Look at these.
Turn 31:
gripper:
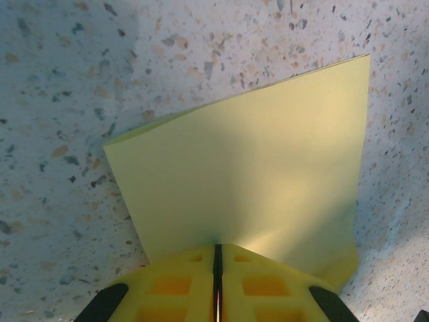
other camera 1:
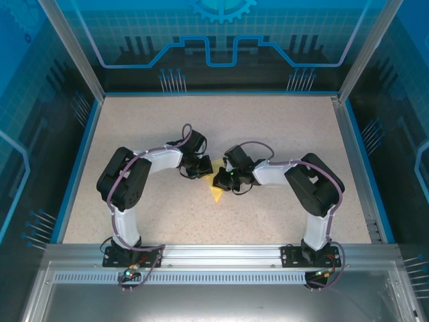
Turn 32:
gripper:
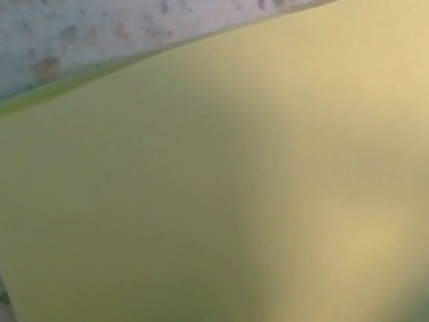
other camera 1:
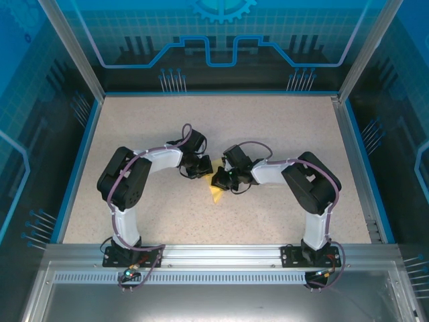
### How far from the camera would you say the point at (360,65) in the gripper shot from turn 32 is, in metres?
0.085

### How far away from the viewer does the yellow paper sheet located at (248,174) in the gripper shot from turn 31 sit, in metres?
0.087

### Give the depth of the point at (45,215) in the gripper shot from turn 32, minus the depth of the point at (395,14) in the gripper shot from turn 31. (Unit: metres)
-0.022

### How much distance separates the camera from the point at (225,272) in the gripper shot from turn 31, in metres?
0.071

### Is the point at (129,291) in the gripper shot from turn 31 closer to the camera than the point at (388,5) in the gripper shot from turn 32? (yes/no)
yes

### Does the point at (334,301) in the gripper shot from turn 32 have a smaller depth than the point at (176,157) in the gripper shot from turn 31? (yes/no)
no

